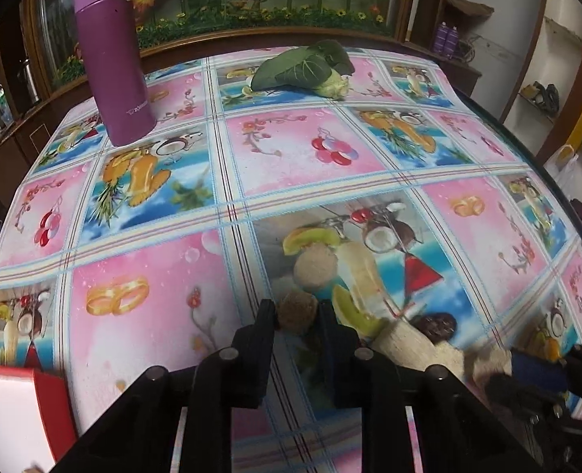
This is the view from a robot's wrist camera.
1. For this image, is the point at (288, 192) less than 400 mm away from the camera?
yep
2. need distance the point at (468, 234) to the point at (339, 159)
130 mm
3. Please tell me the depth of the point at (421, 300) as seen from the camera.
137 mm
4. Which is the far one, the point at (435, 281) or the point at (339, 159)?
the point at (339, 159)
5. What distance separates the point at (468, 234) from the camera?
168 mm
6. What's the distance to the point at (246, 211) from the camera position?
171 mm
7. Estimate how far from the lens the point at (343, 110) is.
272 mm
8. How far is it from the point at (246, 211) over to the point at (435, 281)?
138 mm
